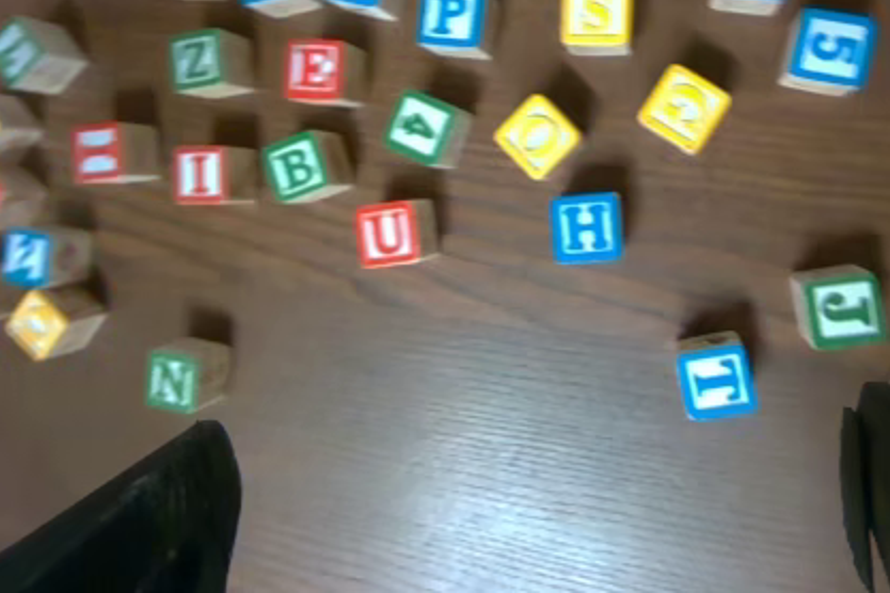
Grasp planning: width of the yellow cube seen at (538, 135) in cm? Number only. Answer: 3.2
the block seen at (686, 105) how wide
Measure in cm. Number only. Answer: 3.3
